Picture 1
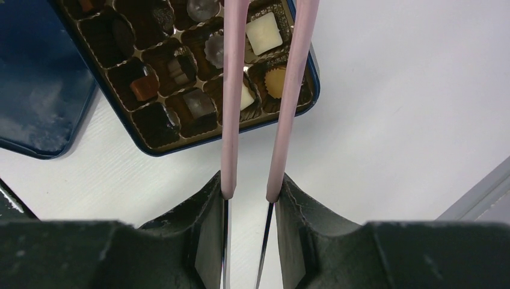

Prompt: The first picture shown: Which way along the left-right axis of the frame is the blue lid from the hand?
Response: left

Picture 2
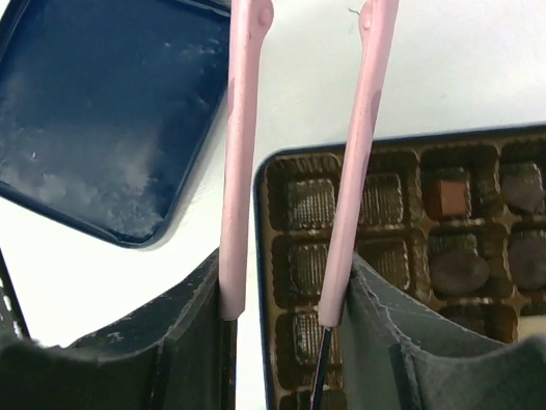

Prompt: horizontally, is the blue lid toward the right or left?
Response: left

